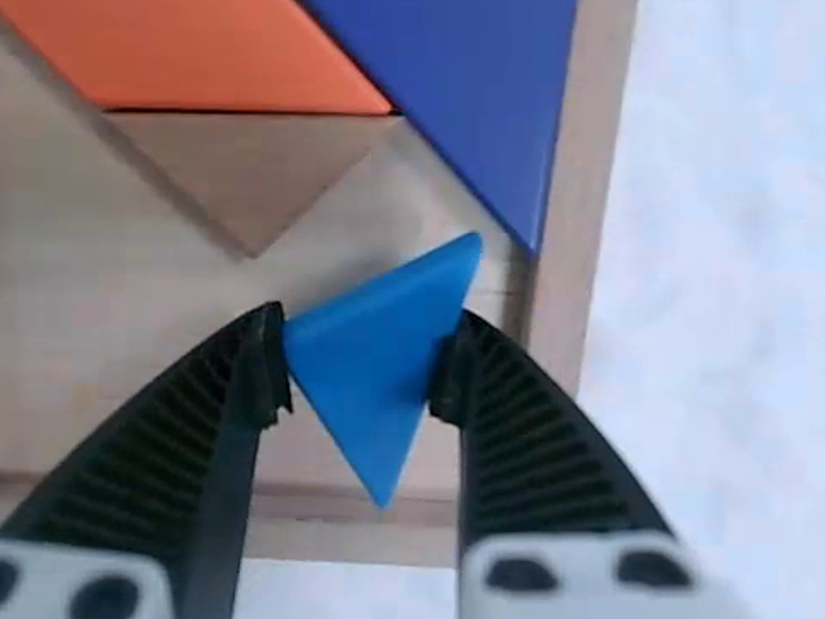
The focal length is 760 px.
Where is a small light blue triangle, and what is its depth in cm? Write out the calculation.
Position in the image: (378, 373)
Edge pixels: (289, 318), (431, 371)
Size in the image = sqrt((431 - 289)^2 + (371 - 318)^2) = 152 px
True size: about 2.5 cm
Distance = focal length * true size / size in the image = 760 * 2.5 / 152 = 12.5 cm
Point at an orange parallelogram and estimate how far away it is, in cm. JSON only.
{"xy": [157, 19], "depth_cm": 12.2}
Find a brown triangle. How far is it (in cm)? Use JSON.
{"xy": [250, 169], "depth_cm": 13.1}
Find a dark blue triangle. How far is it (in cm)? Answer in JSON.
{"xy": [472, 50], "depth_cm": 12.1}
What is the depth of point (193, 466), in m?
0.093
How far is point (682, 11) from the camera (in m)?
0.127
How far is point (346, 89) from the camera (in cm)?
12.4
